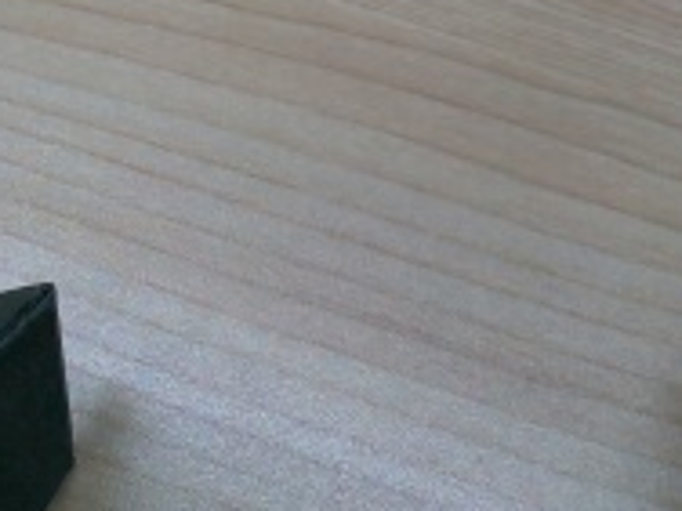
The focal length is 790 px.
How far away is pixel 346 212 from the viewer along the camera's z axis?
4.69 inches

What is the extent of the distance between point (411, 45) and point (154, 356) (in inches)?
2.64

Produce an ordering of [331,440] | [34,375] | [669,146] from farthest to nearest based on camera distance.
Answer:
[669,146]
[331,440]
[34,375]

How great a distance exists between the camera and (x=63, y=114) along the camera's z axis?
127 millimetres

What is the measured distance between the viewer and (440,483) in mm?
101

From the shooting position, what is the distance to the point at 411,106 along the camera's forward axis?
12.8 centimetres

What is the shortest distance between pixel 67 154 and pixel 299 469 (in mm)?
62

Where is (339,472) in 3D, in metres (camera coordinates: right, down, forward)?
(0.000, 0.028, 0.101)

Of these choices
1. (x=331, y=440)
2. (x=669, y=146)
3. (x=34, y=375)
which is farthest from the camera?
(x=669, y=146)

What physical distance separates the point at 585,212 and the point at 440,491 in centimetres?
4.8

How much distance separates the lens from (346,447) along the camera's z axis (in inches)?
4.04

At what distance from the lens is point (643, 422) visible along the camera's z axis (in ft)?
0.342

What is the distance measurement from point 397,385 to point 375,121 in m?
0.044

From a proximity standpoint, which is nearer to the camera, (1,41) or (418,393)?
(418,393)

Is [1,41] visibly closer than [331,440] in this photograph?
No

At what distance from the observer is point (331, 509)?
0.099 metres

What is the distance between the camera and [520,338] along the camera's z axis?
0.110m

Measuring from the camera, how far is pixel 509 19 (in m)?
0.136

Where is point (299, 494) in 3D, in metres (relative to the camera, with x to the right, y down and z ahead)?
(-0.005, 0.031, 0.100)

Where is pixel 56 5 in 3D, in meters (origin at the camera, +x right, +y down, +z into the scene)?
(-0.050, -0.044, 0.138)

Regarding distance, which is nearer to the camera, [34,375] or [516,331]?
[34,375]

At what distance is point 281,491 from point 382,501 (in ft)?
0.043

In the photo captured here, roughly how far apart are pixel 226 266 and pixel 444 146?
1.53 inches
